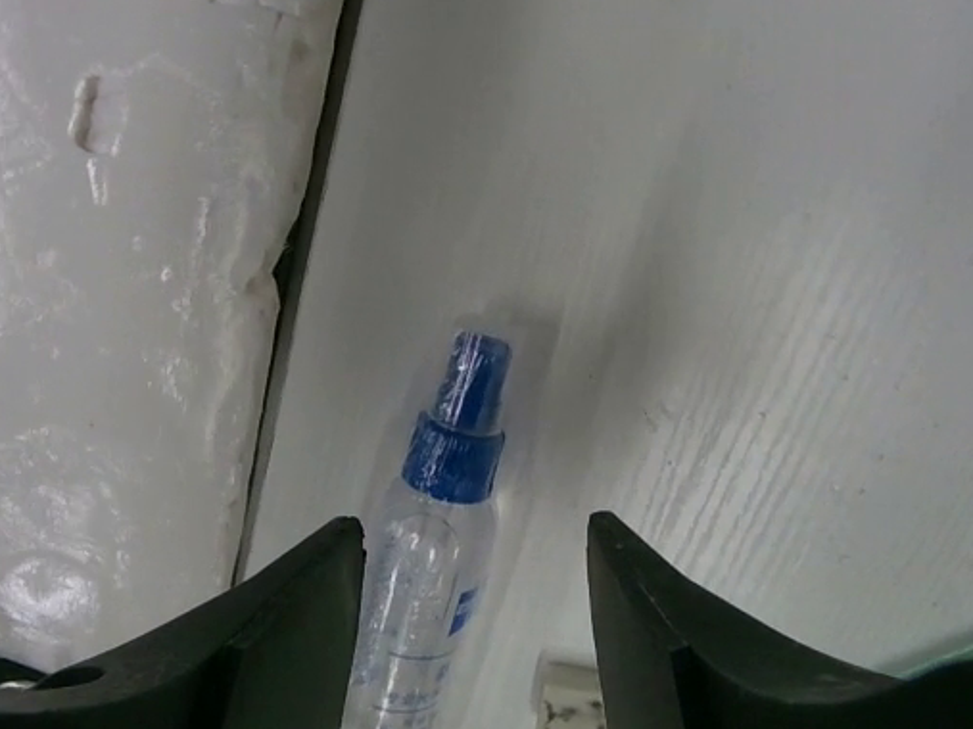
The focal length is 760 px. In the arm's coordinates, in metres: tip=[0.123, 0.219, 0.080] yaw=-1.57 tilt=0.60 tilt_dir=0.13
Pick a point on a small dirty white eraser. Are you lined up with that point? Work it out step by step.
Small dirty white eraser: at (570, 720)
Going straight down, the gripper lands at: (493, 471)
Error right in the image ≈ 0.019 m
Error up in the image ≈ -0.077 m
Image right, in the arm's axes = (cos(yaw), sin(yaw)) = (cos(-1.57), sin(-1.57)) = (0.001, -1.000)
Image up, in the arm's axes = (-sin(yaw), cos(yaw)) = (1.000, 0.001)
Move = error right × image right + error up × image up = 0.019 × (0.001, -1.000) + (-0.077) × (1.000, 0.001) = (-0.077, -0.019) m
New position = tip + move = (0.123, 0.219) + (-0.077, -0.019) = (0.046, 0.200) m
Length of the move = √((-0.077)² + (-0.019)²) = 0.079 m
Lined up (within 0.02 m)? 0.079 ≥ 0.02, so no
